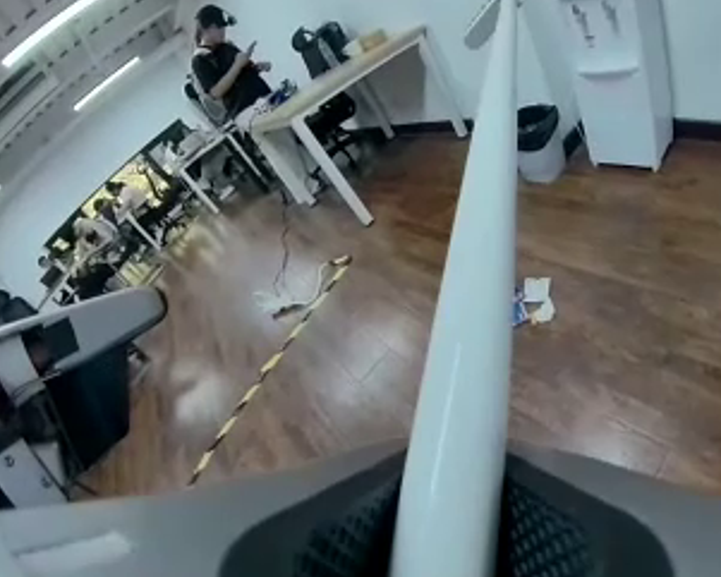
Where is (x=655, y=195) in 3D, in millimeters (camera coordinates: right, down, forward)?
(1060, -336, 1002)

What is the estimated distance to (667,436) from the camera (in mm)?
597

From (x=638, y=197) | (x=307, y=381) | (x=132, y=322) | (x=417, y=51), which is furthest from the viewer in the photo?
(x=417, y=51)

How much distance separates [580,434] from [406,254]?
109.8 centimetres

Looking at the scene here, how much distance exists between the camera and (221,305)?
2515 millimetres

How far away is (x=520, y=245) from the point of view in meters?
1.266

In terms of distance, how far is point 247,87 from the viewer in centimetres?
239.4

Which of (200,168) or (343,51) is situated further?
(200,168)

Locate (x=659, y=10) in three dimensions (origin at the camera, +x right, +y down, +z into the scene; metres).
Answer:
(1.012, -1.011, 0.777)

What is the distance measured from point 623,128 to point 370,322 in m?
1.283

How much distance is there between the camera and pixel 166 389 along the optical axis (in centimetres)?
219.4

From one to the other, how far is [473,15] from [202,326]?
239.7 centimetres

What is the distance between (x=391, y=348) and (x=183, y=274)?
2.978m

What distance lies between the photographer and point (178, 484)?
153.8cm

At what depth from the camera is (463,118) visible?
2133mm

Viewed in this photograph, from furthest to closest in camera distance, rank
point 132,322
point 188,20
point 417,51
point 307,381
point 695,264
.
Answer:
point 188,20, point 417,51, point 307,381, point 695,264, point 132,322

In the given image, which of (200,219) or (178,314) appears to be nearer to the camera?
(178,314)

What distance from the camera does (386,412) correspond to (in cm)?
114.7

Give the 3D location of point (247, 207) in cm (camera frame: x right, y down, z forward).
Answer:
(-123.4, -85.7, 393.5)

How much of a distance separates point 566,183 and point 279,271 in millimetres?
1737

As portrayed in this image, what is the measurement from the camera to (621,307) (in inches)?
33.77

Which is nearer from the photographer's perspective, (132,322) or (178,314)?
(132,322)

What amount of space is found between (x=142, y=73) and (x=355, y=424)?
6.956 metres
